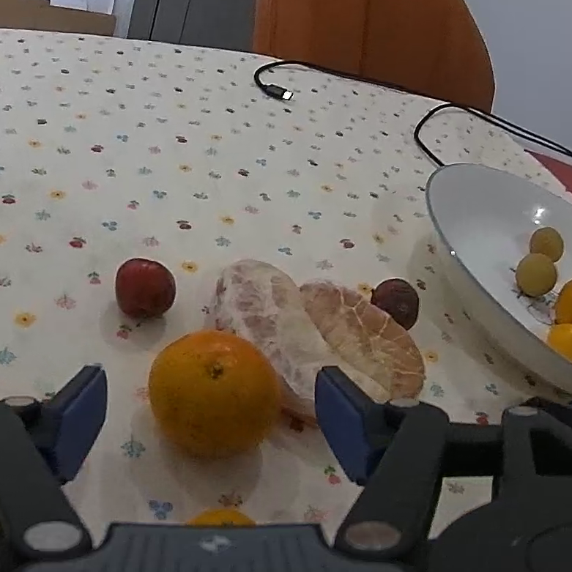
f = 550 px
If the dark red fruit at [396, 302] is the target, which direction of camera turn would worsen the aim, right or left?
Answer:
Left.
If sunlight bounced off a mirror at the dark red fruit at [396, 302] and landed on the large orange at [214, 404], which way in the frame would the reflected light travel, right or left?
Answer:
Left.
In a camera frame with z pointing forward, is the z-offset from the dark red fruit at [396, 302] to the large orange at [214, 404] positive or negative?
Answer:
Negative.
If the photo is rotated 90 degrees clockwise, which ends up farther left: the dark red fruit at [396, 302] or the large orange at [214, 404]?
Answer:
The large orange.
